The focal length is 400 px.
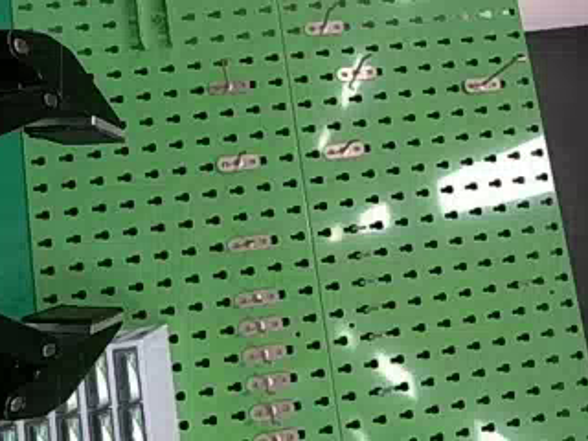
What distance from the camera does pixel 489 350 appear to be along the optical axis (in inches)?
29.15

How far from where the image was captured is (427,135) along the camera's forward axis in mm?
772

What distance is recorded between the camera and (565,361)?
750 millimetres

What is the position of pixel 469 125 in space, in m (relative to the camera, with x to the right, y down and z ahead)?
(0.345, -0.186, 0.781)

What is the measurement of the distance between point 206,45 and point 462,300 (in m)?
0.686

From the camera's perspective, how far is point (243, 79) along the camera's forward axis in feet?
2.478

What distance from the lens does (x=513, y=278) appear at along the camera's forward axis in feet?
2.488

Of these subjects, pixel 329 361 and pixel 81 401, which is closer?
pixel 81 401

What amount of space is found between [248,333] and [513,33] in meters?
0.799

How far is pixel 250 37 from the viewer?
76.4cm

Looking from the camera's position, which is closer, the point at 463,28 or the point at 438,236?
the point at 438,236

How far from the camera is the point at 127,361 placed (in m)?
0.540

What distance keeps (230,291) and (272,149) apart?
272 millimetres

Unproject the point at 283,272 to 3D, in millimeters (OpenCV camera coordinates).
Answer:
(-18, 95, 722)

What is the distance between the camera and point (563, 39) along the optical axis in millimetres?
876

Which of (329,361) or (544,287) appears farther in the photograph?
(544,287)

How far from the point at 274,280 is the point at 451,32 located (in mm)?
608

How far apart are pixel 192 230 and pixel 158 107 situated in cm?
24.0

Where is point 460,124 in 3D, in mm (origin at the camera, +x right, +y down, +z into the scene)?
(327, -190, 781)

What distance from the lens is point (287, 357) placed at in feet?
2.320

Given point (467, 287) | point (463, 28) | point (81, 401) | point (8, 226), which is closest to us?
point (81, 401)

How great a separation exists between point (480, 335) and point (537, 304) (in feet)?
0.424

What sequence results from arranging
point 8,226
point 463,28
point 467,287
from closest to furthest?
point 8,226, point 467,287, point 463,28
